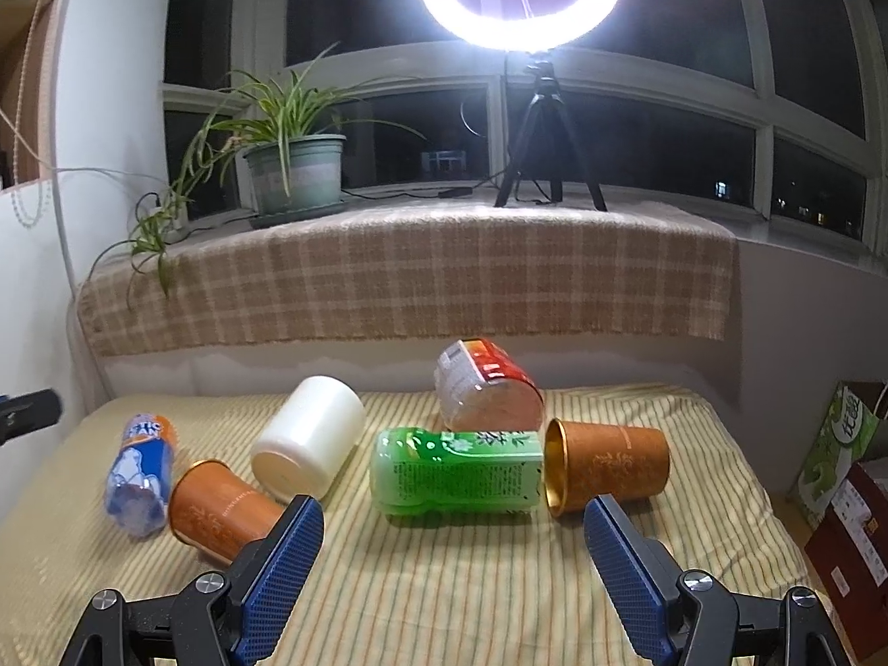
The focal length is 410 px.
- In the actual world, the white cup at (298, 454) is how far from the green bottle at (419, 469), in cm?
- Estimated: 9.0 cm.
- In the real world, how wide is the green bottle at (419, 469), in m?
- Roughly 0.054 m.
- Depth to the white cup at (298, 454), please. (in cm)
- It's roughly 27.3 cm from the lens.
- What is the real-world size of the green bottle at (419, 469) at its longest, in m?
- About 0.113 m, I think.
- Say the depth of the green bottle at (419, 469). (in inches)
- Looks like 10.2 in.
